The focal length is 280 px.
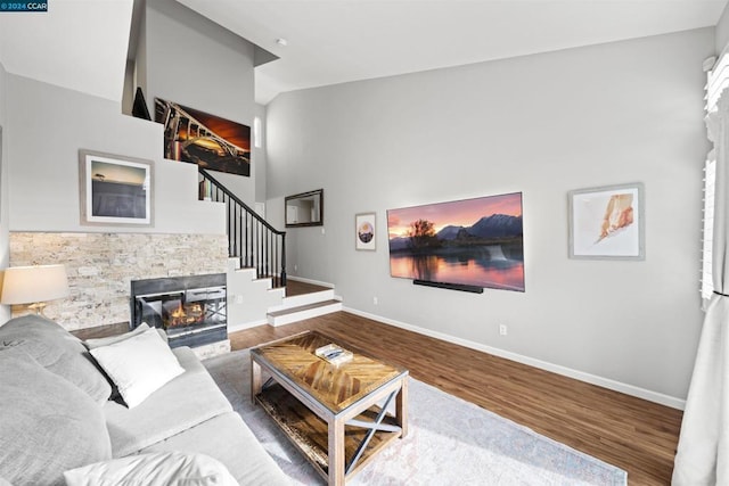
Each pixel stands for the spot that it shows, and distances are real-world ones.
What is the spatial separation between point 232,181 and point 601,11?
521cm

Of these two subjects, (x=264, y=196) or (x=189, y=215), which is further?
(x=264, y=196)

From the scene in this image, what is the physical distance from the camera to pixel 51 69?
8.29 ft

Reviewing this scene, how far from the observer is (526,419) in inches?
85.4

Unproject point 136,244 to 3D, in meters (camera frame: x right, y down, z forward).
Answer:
(-2.59, 0.01, 3.17)

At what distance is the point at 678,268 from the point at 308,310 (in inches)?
173

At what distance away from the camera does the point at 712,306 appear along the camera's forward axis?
160 centimetres

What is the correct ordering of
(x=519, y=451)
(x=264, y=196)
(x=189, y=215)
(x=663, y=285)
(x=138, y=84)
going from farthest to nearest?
(x=264, y=196)
(x=138, y=84)
(x=189, y=215)
(x=663, y=285)
(x=519, y=451)

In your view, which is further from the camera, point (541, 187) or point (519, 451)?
point (541, 187)

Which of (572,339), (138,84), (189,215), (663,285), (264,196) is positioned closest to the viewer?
(663,285)

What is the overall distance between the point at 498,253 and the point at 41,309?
4491mm

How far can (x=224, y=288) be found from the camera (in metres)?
3.72

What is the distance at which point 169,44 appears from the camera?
430 cm

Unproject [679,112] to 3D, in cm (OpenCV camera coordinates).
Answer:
(253, -105, 225)

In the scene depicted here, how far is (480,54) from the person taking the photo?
3.10 m

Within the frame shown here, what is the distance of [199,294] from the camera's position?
3520 millimetres

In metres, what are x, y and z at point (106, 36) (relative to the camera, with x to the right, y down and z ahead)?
(-2.07, -1.65, 2.24)

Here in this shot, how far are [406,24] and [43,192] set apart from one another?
154 inches

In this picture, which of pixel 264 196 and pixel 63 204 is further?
pixel 264 196

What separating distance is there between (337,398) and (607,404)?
7.79 feet

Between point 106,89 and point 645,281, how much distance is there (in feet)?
18.5

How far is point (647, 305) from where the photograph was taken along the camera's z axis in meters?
2.40

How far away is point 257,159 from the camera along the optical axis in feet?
24.7
